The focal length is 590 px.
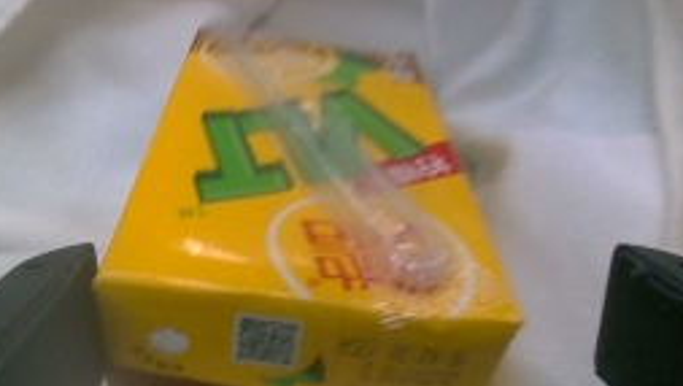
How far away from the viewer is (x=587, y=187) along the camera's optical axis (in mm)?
139

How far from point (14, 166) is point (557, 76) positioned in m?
0.16

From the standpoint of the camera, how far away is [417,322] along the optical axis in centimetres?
7.8

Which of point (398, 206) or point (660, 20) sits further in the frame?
point (660, 20)

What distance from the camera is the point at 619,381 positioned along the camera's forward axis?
9.1 cm

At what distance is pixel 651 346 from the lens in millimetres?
84

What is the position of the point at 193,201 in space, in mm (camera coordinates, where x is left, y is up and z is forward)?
(24, -1, 92)

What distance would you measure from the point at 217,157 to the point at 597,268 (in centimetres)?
8.3

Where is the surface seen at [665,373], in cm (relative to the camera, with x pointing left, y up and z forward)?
(-4.4, -2.5, 8.1)

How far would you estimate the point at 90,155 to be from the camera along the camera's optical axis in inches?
7.15

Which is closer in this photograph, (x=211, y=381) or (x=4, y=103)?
(x=211, y=381)

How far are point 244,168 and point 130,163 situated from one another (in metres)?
0.10

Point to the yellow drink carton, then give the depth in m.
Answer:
[298, 276], 0.081 m

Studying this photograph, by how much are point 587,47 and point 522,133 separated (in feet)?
0.11

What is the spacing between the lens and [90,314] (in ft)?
0.26

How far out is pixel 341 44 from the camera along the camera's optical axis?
247 mm

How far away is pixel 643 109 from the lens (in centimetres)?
14.7

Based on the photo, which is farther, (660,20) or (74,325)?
(660,20)
